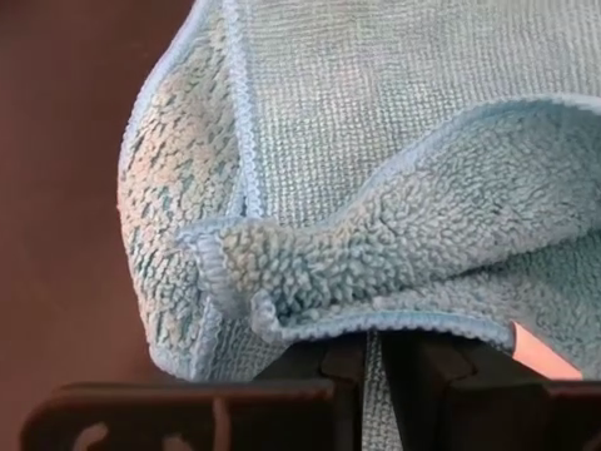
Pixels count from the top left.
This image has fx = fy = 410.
Query: please estimate depth for pixel (233, 370)
Measure in cm. Return JSON.
Result: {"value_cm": 9.9}
Query: Say the depth of pixel (271, 164). Measure in cm. Return JSON.
Result: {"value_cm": 10.7}
Query: Estimate the true distance between pixel (336, 125) and pixel (180, 357). Measure in cm. Return JSON.
Result: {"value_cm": 6.9}
Query: how far is it pixel (188, 69) to pixel (271, 164)
Measure in cm. Return JSON.
Result: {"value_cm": 3.5}
Query: what is distance of pixel (70, 375) to the camera
Measure in cm. Return JSON.
Result: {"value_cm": 11.3}
